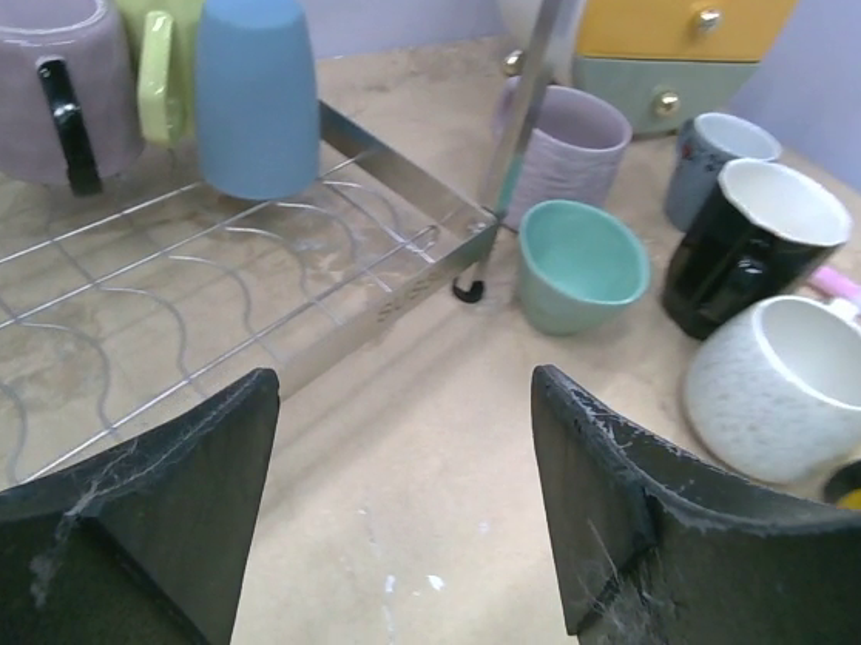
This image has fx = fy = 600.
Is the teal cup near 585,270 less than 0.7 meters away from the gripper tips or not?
Yes.
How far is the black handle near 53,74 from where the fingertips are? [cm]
26.7 centimeters.
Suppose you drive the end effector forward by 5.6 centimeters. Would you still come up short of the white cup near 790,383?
Yes.
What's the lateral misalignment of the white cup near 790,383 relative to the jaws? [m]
It comes to 0.189 meters to the right.
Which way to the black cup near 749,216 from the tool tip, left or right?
Pretty sure it's right.
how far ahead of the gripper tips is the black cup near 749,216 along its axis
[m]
Roughly 0.182 meters.
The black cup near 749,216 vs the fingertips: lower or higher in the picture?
The black cup near 749,216 is higher in the picture.
